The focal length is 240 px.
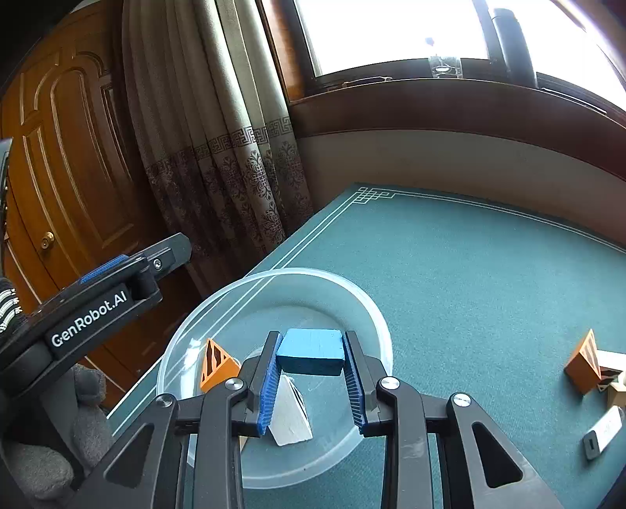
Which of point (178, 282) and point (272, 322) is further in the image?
point (178, 282)

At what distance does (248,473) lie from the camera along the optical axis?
11.8 centimetres

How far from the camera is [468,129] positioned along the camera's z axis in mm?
331

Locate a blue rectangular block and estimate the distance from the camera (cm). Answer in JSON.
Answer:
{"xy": [311, 352], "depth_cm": 10.4}

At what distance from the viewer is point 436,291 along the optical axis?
23.8 cm

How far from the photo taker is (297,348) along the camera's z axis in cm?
10.8

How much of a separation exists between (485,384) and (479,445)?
0.467 feet

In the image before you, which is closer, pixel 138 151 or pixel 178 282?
pixel 138 151

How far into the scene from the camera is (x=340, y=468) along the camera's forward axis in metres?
0.134

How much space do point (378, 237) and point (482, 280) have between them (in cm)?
16.1

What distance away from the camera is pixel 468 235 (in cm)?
29.2

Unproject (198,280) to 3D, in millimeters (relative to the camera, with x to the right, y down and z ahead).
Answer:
(-516, 21, 989)

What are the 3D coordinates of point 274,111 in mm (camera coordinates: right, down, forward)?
(-107, -439, 535)

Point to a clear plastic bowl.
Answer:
(352, 290)

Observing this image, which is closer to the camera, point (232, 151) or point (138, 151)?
point (232, 151)

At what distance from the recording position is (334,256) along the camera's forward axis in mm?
330

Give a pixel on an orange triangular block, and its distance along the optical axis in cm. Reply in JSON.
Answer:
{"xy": [217, 364], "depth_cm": 19.4}

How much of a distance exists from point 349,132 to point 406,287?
43.9cm

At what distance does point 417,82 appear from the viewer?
0.330m

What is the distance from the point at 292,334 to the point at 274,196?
0.628 metres

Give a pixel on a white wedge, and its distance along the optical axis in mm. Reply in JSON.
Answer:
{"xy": [292, 411], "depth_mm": 158}
